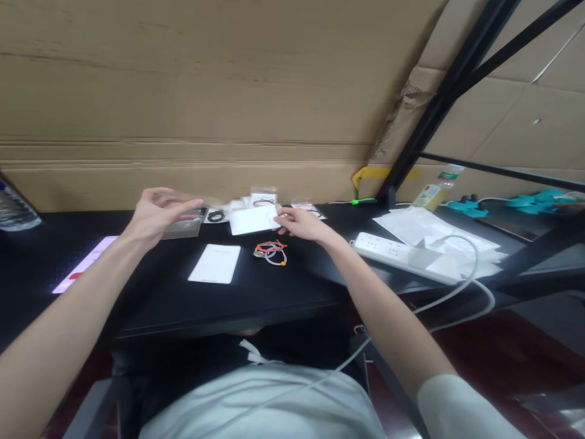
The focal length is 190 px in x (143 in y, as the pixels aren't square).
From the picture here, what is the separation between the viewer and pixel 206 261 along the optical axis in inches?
13.40

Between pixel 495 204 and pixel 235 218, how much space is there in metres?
0.990

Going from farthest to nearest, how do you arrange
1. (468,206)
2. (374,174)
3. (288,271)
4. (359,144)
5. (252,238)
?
(468,206), (374,174), (359,144), (252,238), (288,271)

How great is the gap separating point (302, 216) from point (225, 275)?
0.197 meters

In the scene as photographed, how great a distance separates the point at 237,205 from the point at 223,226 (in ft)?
0.316

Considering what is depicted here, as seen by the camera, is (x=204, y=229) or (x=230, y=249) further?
(x=204, y=229)

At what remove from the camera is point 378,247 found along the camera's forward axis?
1.380 feet

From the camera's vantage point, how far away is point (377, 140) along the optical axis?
0.562 metres

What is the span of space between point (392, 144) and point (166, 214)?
1.965ft

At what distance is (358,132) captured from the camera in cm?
53.1

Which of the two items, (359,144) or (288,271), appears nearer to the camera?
(288,271)

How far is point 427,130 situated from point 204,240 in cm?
67.5

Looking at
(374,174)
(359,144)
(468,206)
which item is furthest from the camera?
(468,206)

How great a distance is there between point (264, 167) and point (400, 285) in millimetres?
465

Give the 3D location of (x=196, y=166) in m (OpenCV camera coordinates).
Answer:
(-0.244, -0.178, 0.442)

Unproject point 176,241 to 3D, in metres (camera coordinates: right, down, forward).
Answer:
(-0.249, 0.063, 0.376)

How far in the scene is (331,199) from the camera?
25.22 inches

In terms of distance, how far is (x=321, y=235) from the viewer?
325 mm

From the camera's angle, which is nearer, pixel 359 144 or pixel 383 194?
pixel 359 144

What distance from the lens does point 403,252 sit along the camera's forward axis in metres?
0.416

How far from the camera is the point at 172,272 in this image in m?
0.305

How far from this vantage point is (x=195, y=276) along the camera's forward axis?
12.03 inches

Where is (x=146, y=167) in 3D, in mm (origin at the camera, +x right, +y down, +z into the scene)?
(-342, -158, 396)
